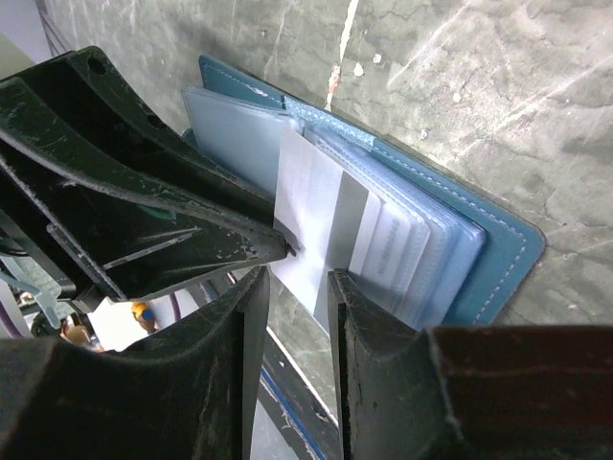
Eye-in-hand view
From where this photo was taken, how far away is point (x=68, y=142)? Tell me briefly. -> Approximately 140 millimetres.
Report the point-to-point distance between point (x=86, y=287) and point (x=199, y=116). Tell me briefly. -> Somewhere around 100 millimetres.
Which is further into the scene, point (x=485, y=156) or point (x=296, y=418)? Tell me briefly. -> Point (x=296, y=418) is farther.
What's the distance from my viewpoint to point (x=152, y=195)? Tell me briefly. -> The depth is 150 millimetres.
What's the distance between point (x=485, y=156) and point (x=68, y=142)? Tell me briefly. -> approx 144 millimetres
